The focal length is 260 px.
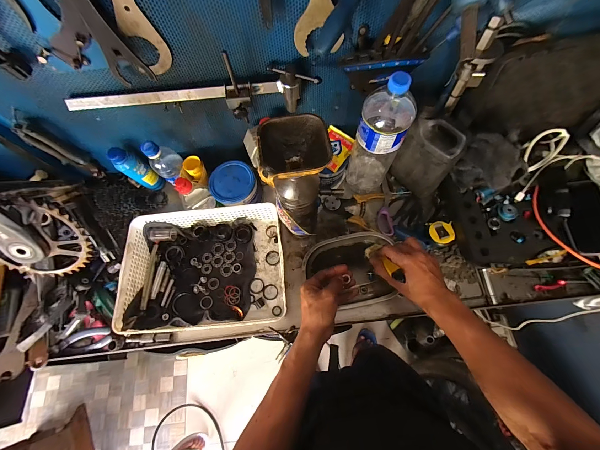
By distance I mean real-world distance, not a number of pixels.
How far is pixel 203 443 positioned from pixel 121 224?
3.672 ft

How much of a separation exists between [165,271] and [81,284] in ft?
0.544

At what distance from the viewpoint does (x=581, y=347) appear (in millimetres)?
718

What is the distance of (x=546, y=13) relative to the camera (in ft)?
1.386

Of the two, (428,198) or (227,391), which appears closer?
(428,198)

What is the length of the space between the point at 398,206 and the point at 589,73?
39.4 cm

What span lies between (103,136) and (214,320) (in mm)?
449

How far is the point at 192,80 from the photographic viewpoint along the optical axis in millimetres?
447

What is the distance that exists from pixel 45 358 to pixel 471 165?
970 mm

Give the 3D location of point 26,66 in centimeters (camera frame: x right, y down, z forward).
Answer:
(-40.2, -23.3, 38.0)

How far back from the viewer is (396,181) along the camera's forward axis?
0.657 metres

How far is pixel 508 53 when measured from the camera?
1.323 ft

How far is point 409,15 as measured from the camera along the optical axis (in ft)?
1.111

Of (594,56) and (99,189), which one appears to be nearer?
(594,56)

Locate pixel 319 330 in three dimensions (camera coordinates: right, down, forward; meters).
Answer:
(0.032, 0.173, 0.423)

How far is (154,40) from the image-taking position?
1.239 ft

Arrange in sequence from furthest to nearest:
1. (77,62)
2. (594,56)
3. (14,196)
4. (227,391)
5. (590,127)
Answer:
(227,391)
(590,127)
(594,56)
(77,62)
(14,196)

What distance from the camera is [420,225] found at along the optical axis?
60.2 cm

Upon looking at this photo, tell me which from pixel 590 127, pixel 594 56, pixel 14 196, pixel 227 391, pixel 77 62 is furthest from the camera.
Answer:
pixel 227 391

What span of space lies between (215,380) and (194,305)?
94.1 cm

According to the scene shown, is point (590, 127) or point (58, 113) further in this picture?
point (590, 127)

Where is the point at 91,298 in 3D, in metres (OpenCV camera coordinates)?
(-0.458, 0.162, 0.566)

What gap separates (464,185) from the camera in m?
0.570
